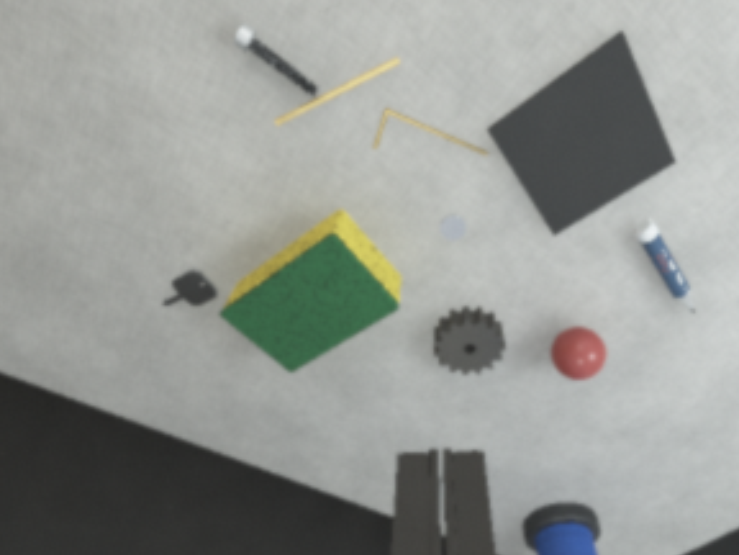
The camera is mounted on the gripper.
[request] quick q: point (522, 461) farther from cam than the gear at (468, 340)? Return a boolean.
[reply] True
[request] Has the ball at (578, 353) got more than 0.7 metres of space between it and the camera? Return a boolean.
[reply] False
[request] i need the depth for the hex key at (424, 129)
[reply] Somewhere near 0.303 metres.
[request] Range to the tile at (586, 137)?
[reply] It's roughly 0.289 metres from the lens.
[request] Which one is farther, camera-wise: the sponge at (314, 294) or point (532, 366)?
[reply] The more distant is point (532, 366).
